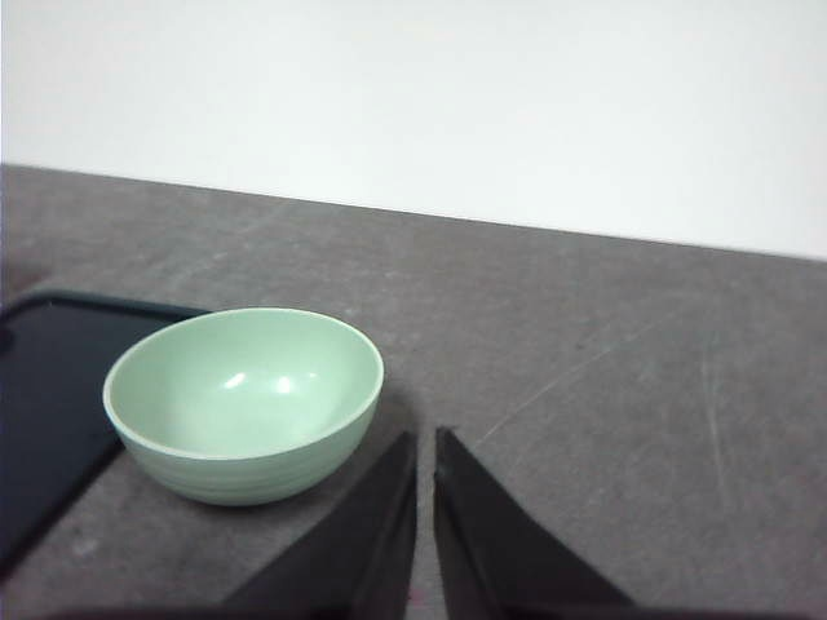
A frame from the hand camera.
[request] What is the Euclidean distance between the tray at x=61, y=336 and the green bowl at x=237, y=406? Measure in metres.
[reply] About 0.157 meters
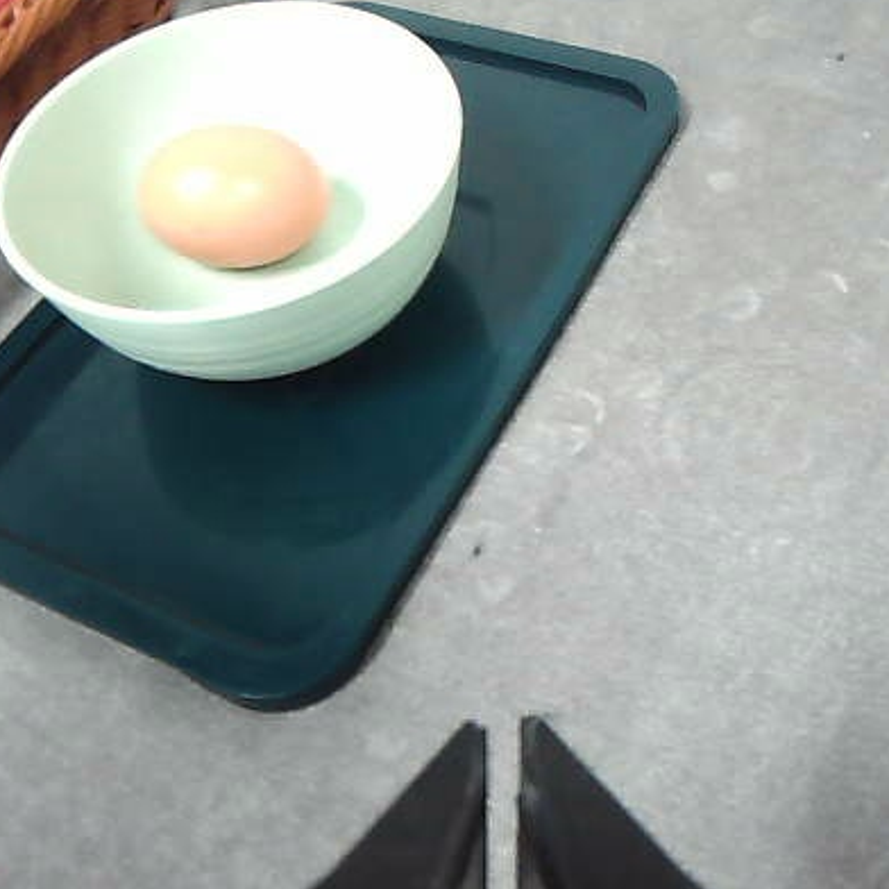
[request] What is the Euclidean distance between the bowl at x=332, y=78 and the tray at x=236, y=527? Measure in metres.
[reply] About 0.147 meters
